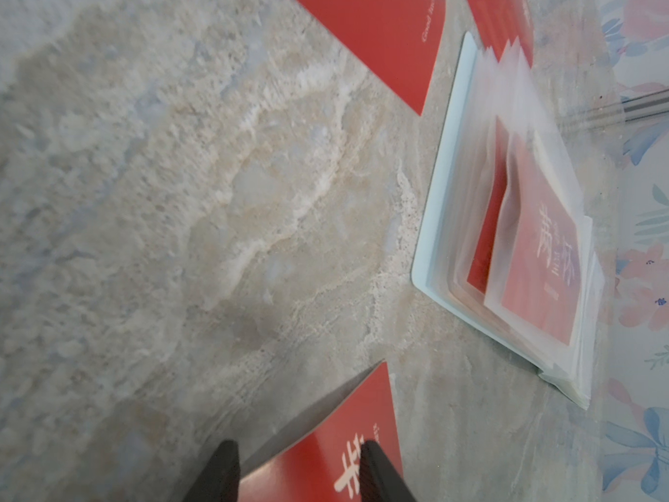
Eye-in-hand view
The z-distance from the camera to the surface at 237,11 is 9 cm.
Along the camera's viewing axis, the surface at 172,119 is 8 cm out.
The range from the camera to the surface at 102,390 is 7 cm.
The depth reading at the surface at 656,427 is 60 cm.
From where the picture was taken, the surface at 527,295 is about 19 cm away.
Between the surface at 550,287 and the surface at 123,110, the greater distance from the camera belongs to the surface at 550,287.
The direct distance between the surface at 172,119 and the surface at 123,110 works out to 1 cm.
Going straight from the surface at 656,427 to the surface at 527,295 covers 65 cm.
